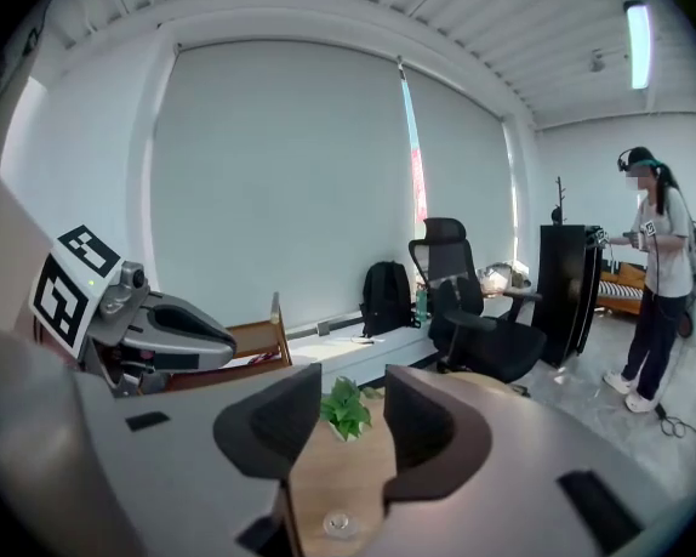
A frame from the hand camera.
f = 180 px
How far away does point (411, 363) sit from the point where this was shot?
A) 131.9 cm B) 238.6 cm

A

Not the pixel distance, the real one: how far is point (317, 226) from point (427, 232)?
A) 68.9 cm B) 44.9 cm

A

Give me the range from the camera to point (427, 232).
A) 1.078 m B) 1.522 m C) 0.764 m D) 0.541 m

A

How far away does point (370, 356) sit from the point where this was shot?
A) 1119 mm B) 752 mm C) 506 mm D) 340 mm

A

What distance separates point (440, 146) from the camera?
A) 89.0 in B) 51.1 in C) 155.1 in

B

